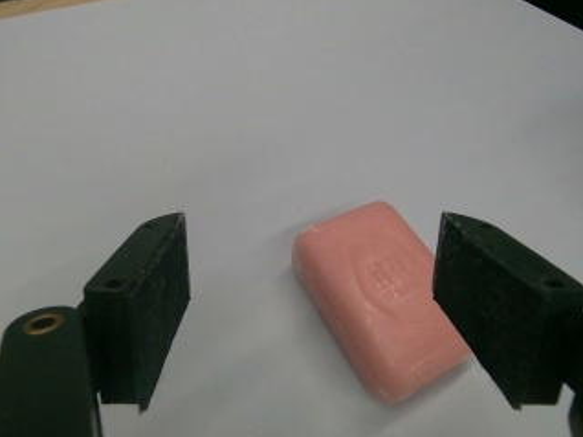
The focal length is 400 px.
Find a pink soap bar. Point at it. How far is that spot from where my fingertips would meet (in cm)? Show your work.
Where the fingertips would meet: pixel (303, 243), depth ≈ 11.4 cm
Pink soap bar: pixel (362, 257), depth ≈ 16.7 cm
Ahead = object depth - fingertip depth = 16.7 - 11.4 = 5.3 cm
Right of the fingertips ≈ 2.9 cm
Down from the fingertips ≈ 1.0 cm
Total distance = sqrt(ahead^2 + right^2 + down^2) = sqrt(5.3^2 + 2.9^2 + 1.0^2) = 6.1 cm
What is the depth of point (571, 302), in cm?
6.6
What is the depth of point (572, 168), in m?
0.257
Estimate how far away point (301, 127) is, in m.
0.255
